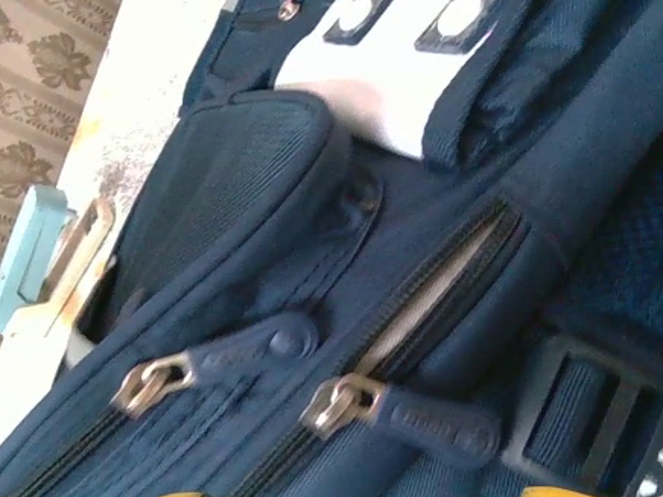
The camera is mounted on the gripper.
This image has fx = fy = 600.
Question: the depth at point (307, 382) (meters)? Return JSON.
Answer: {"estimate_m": 0.131}

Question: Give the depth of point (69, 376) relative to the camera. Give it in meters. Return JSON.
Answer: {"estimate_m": 0.138}

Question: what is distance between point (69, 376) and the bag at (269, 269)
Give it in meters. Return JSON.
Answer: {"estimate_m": 0.053}

